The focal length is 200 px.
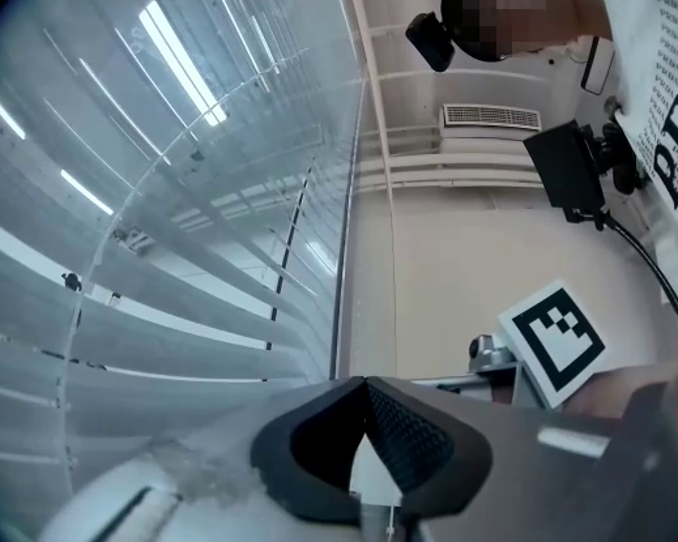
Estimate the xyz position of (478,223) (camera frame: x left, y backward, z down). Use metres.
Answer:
(-1.428, -1.712, -0.491)

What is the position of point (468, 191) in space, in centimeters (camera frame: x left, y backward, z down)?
(-146.7, -189.3, -92.6)

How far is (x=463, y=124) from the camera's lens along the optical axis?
1.256m

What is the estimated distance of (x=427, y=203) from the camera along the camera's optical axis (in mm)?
1922

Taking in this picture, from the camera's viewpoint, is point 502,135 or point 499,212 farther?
point 499,212

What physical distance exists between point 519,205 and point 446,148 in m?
1.205

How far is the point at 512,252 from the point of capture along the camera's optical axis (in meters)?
1.518

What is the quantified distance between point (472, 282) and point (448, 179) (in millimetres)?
998

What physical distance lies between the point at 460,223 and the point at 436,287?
0.760 metres

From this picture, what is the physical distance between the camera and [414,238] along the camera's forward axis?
179.2cm

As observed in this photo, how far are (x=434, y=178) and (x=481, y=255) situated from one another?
0.854m

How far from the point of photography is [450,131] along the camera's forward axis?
4.448 feet

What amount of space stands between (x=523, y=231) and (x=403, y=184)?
141.6cm

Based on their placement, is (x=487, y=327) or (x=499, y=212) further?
(x=499, y=212)

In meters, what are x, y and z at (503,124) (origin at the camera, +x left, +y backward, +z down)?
(-1.439, -1.169, -1.330)

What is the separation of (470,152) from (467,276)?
3.847 feet

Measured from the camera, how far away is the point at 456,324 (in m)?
1.412

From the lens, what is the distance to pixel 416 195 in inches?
78.46

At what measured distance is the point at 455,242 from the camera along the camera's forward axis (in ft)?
5.532

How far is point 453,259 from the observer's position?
1628mm
